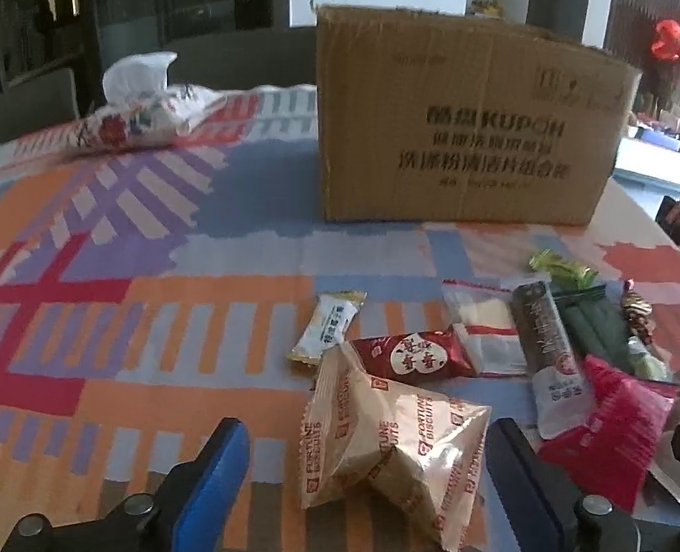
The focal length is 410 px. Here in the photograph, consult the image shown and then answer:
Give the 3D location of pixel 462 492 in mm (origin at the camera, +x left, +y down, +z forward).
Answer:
(-47, 83, 137)

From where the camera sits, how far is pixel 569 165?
0.266m

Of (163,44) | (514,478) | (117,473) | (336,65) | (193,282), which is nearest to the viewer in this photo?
(514,478)

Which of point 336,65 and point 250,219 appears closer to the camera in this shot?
point 336,65

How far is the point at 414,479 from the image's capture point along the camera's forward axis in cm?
12.6

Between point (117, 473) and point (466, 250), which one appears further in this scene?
point (466, 250)

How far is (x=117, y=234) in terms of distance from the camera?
0.303 metres

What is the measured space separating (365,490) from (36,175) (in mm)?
572

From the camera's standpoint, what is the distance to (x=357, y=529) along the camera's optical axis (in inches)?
5.38

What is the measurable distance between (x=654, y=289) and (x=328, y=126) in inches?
10.49

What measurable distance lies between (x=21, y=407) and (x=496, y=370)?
268mm

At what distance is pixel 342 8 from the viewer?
307 mm

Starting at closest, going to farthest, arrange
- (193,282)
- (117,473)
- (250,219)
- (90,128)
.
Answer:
(117,473) < (193,282) < (250,219) < (90,128)

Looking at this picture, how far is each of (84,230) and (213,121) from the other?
0.266 metres

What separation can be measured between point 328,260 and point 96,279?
17.0 centimetres

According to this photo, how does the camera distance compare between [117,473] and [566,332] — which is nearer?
[117,473]

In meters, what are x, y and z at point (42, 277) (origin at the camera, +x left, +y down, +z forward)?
(0.238, -0.005, 0.264)

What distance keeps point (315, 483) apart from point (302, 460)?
0.039 feet

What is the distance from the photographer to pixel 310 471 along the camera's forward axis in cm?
14.0

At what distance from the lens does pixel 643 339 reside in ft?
0.636

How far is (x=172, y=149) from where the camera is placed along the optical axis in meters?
0.437

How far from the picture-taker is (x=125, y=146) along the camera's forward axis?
44.2 cm

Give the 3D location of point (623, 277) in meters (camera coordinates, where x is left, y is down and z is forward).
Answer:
(-0.213, -0.004, 0.256)
